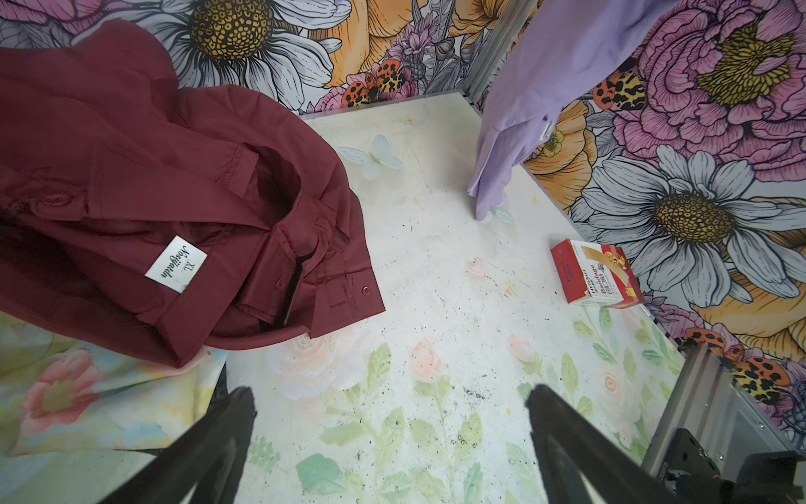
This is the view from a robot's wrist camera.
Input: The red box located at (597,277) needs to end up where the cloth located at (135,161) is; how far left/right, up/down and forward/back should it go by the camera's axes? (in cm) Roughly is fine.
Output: 54 to the left, 11 up and 29 back
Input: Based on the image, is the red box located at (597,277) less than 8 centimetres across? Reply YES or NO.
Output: NO
